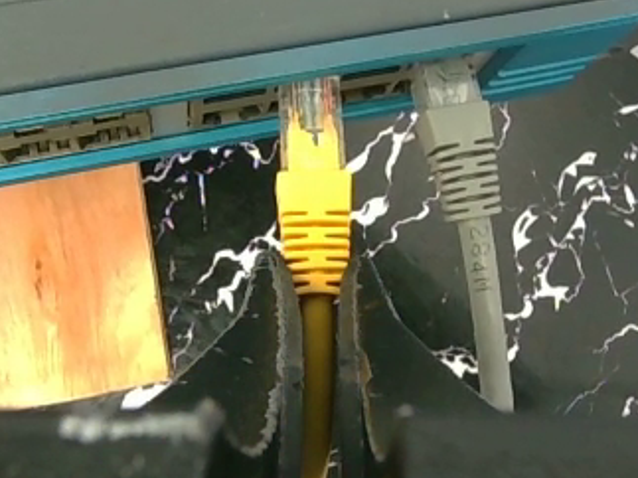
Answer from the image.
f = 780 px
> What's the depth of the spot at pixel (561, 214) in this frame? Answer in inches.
17.7 inches.
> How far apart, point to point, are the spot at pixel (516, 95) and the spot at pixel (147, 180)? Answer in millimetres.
286 millimetres.
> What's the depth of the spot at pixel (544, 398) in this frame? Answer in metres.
0.434 metres.
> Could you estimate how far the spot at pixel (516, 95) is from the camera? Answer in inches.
7.4 inches.
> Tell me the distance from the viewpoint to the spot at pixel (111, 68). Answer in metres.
0.126 metres.
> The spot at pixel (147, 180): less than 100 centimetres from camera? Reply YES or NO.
YES.
